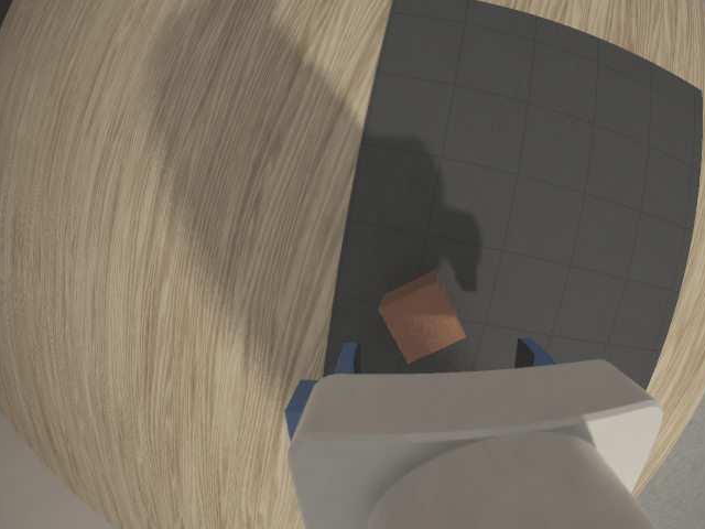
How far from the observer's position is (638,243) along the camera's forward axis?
172 millimetres

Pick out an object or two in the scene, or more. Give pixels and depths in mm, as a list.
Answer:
- block (421, 316): 174 mm

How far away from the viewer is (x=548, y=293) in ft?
0.627

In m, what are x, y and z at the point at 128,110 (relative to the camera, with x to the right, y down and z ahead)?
(-0.200, -0.131, 0.235)

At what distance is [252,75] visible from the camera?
209 mm

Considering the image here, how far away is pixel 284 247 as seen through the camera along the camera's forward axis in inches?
8.75

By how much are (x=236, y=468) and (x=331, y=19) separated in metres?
0.375

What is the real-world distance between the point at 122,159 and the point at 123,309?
0.131 meters

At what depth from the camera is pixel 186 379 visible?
25.9 centimetres

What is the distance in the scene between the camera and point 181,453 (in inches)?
11.00

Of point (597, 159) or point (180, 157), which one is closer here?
point (597, 159)

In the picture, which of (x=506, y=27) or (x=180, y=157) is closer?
(x=506, y=27)

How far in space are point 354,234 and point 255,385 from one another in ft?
0.456

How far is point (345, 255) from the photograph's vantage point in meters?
0.213

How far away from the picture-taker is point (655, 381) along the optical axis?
0.600 ft

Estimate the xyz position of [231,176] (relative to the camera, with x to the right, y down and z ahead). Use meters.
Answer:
(-0.085, -0.060, 0.223)

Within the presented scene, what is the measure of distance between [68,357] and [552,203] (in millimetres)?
501

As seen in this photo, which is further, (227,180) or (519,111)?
(227,180)
